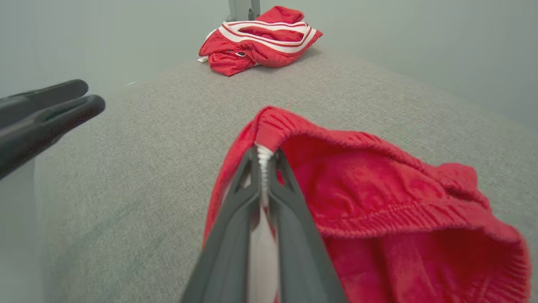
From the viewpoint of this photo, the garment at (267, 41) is 39.0 cm away.
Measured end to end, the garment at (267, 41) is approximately 17.6 cm.
